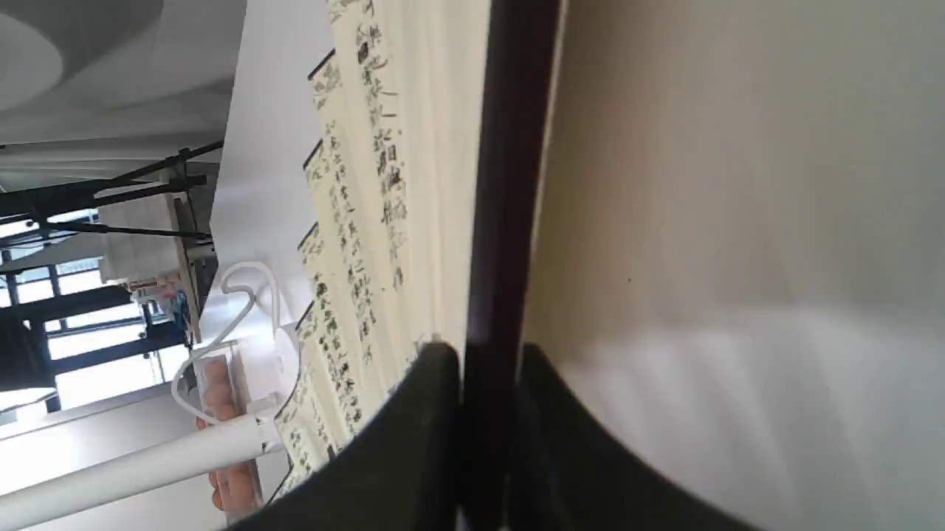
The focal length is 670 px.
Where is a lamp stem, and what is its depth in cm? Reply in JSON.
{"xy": [132, 464], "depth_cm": 44.9}
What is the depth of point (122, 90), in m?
2.155
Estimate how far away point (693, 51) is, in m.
0.135
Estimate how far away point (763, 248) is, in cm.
13.0
